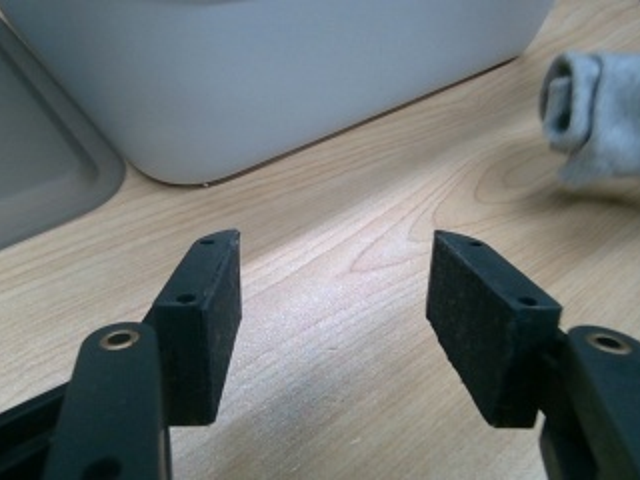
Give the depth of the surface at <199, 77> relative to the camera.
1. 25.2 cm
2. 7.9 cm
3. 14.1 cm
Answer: 3
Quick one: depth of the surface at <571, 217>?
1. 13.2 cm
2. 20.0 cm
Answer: 2
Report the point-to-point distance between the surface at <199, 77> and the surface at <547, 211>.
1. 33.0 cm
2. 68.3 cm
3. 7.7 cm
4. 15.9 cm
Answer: 4
